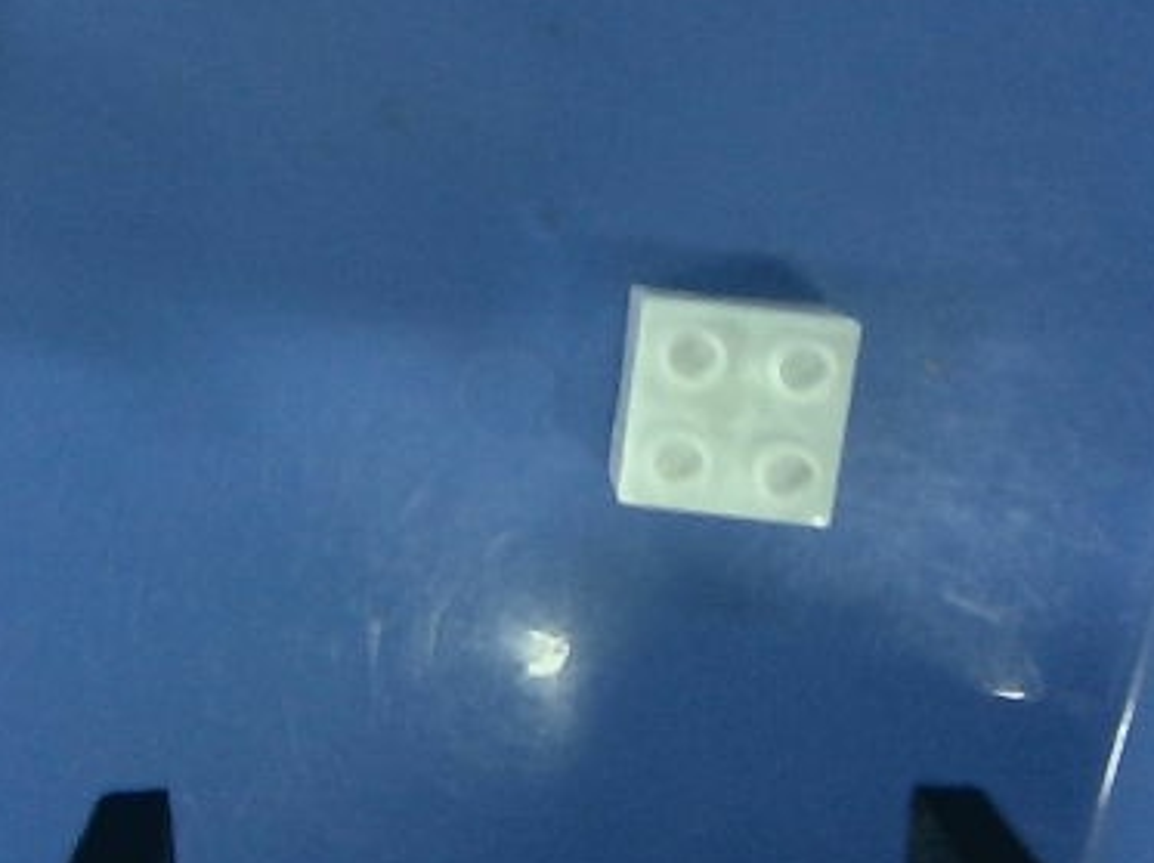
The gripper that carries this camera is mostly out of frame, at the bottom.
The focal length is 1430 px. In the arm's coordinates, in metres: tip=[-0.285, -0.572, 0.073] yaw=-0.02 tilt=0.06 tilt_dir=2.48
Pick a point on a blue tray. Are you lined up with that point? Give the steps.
Blue tray: pixel (221, 1)
Where the gripper would land: (538, 618)
Gap right in the picture ≈ -0.049 m
Gap up in the picture ≈ 0.103 m
Picture right, in the arm's axes = (cos(yaw), sin(yaw)) = (cos(-0.02), sin(-0.02)) = (1.000, -0.020)
Picture up, in the arm's axes = (-sin(yaw), cos(yaw)) = (0.020, 1.000)
Move = gap right × picture right + gap up × picture up = -0.049 × (1.000, -0.020) + 0.103 × (0.020, 1.000) = (-0.047, 0.104) m
Goal = tip + move = (-0.285, -0.572) + (-0.047, 0.104) = (-0.332, -0.468) m
Distance to move = √((-0.047)² + 0.104²) = 0.114 m
Lined up (within 0.02 m)? 0.114 ≥ 0.02, so no
